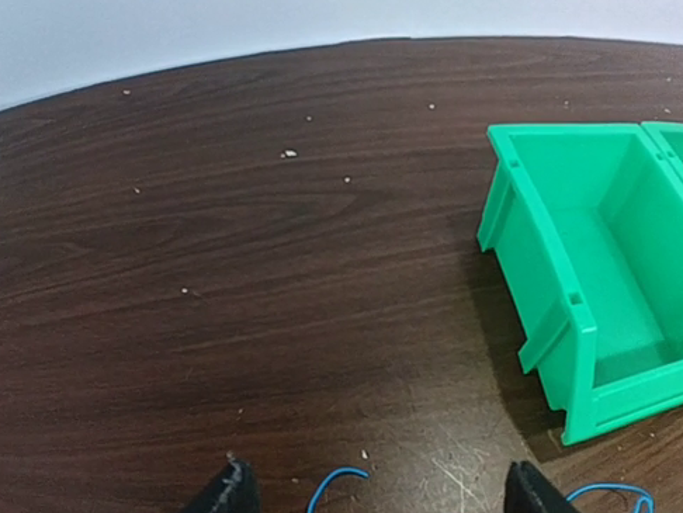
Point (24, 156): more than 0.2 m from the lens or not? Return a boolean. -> True
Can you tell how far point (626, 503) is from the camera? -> Close to 20.4 cm.
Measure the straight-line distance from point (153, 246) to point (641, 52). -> About 62.4 cm apart.
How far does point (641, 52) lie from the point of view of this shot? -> The camera is 50.4 cm from point (641, 52).
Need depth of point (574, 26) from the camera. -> 52.8 cm from the camera.
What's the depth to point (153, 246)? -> It's about 31.9 cm away.
